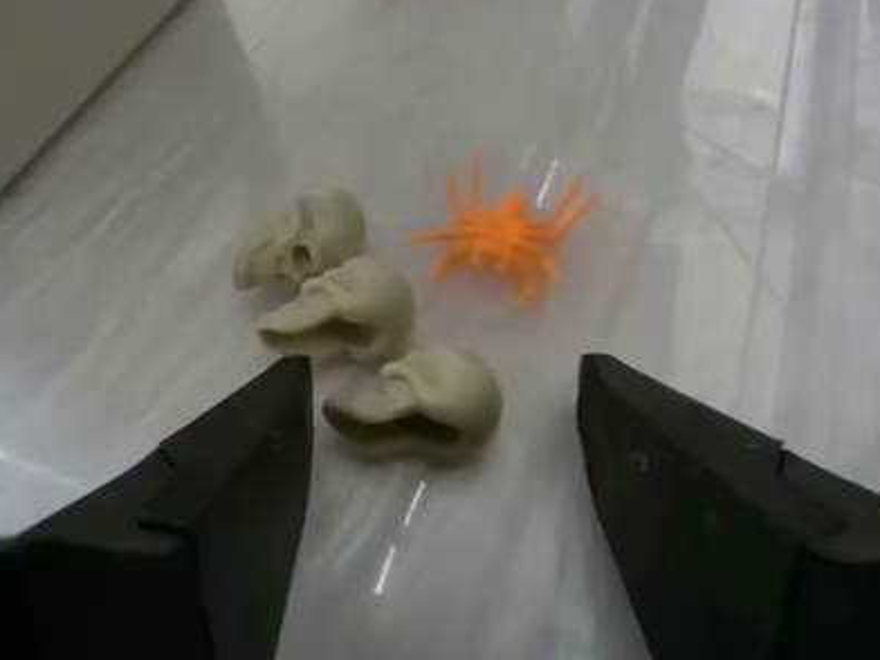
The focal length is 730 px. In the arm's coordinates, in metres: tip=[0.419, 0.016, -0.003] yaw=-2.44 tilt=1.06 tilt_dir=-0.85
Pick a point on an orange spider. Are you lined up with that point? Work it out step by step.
Orange spider: at (506, 227)
Where the gripper would land if lowered straight down: (448, 389)
Error right in the image ≈ 0.012 m
Error up in the image ≈ 0.033 m
Image right, in the arm's axes = (cos(yaw), sin(yaw)) = (cos(-2.44), sin(-2.44)) = (-0.764, -0.645)
Image up, in the arm's axes = (-sin(yaw), cos(yaw)) = (0.645, -0.764)
Move = error right × image right + error up × image up = 0.012 × (-0.764, -0.645) + 0.033 × (0.645, -0.764) = (0.012, -0.033) m
Goal = tip + move = (0.419, 0.016) + (0.012, -0.033) = (0.431, -0.017) m
Length of the move = √(0.012² + (-0.033)²) = 0.035 m
Lined up (within 0.02 m)? 0.035 ≥ 0.02, so no
